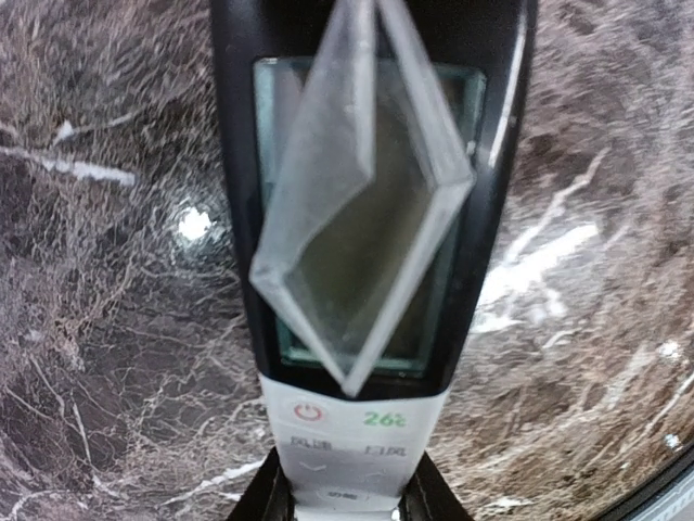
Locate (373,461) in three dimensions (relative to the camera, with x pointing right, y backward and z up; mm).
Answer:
(7, -62, -37)

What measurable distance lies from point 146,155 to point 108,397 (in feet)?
0.371

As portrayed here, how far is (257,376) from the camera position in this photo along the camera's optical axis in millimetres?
142

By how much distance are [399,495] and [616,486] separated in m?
0.226

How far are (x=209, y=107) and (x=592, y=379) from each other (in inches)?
8.02

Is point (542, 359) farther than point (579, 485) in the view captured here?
No

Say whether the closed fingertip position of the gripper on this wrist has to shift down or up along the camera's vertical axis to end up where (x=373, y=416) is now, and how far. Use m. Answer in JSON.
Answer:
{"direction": "up", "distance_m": 0.031}

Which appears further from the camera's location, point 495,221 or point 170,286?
point 170,286

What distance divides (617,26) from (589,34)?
0.065ft

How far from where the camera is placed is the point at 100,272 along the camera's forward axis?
0.130 metres

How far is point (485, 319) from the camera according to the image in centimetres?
13.7

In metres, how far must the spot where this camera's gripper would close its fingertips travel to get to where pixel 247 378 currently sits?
0.063

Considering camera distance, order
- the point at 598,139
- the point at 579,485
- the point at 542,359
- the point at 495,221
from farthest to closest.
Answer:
the point at 579,485 → the point at 542,359 → the point at 598,139 → the point at 495,221

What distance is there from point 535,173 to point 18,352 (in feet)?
0.831

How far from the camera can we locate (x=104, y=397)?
0.146 metres

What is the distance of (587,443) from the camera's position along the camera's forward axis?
15.8cm

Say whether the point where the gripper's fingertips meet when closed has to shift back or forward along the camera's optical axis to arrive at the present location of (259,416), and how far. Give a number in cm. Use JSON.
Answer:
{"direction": "forward", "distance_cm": 5.4}

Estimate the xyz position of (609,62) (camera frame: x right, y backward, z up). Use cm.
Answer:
(11.3, -11.0, 8.3)

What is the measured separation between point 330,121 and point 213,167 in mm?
95

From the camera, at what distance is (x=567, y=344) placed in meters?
0.141

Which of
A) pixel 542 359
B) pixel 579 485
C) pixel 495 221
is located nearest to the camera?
pixel 495 221

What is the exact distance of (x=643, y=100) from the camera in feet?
0.372

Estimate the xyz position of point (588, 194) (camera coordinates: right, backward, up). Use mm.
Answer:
(100, -124, 27)

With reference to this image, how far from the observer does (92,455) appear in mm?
157

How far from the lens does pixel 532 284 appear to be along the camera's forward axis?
0.133 metres

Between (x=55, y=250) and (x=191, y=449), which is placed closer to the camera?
(x=55, y=250)

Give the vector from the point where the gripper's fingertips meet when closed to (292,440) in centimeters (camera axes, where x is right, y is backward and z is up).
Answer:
(-1.1, 3.2, 2.2)
